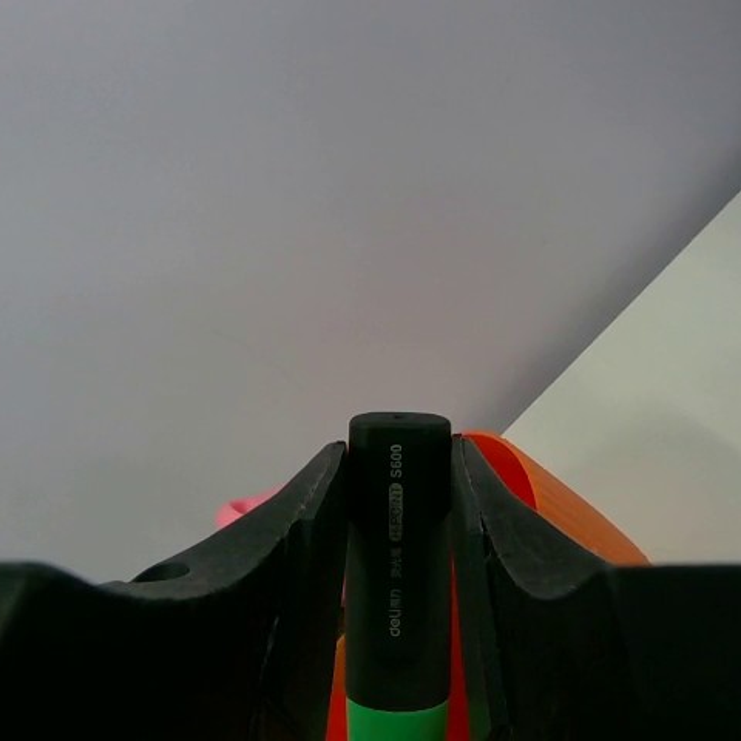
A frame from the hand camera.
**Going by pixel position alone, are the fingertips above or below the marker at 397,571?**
above

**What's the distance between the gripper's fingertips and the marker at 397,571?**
about 3.1cm

